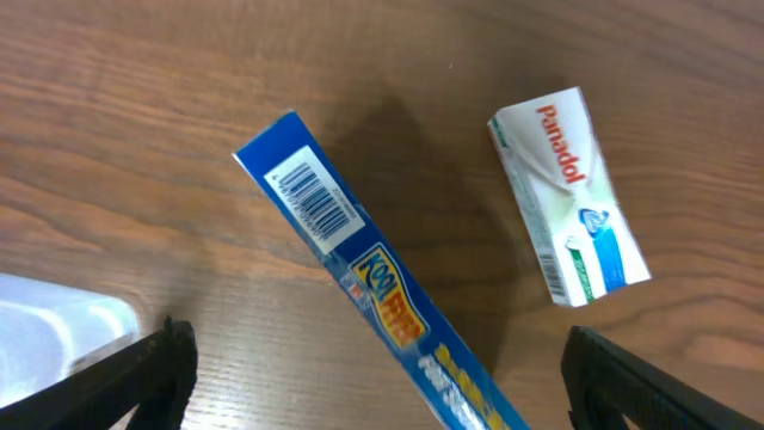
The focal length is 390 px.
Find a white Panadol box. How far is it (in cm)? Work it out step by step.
Location: (572, 197)
Edges: (531, 101), (604, 295)
Size in pixels = √((604 - 531)² + (295 - 101)²) = 207 px
Actual size ≈ 11.8 cm
Depth = focal length · actual size / size in pixels = 390 · 11.8 / 207 = 22.2 cm
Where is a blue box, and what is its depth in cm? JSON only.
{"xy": [359, 287], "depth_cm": 13.0}
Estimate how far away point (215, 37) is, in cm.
23.8
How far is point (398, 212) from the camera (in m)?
0.238
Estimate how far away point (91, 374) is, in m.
0.066
